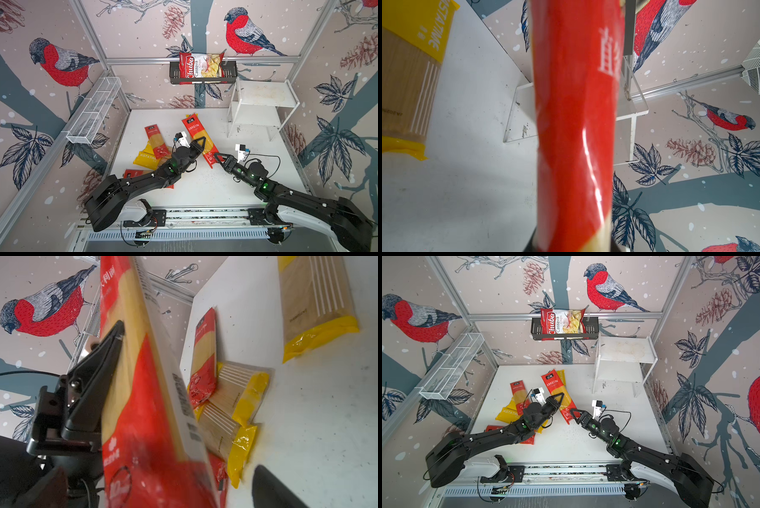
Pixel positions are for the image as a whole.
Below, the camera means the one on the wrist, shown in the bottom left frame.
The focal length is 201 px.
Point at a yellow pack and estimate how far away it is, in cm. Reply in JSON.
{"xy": [310, 278], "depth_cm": 26.8}
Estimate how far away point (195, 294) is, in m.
0.884
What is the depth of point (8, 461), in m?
0.184
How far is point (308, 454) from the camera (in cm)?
23.1
